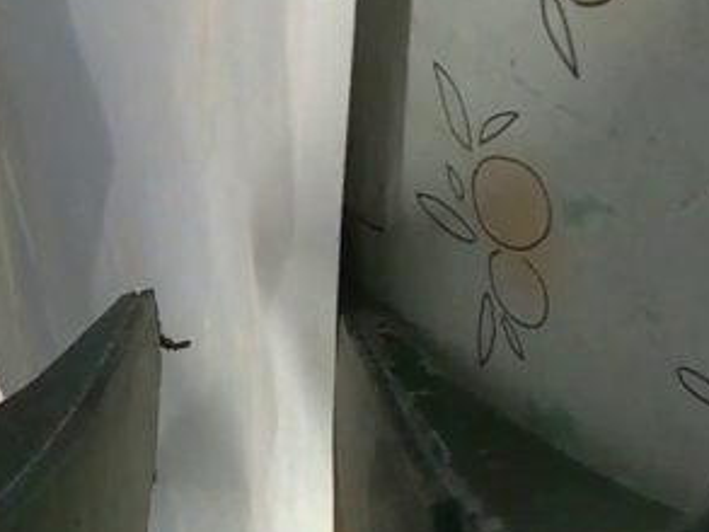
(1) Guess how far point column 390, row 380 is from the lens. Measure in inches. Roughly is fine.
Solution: about 4 inches
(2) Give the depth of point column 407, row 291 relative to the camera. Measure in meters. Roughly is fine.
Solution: about 0.14 meters
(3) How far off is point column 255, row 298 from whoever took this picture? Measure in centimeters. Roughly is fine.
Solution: about 17 centimeters
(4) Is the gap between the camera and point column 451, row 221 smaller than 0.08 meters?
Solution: no
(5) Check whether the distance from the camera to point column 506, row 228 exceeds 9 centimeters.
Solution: yes
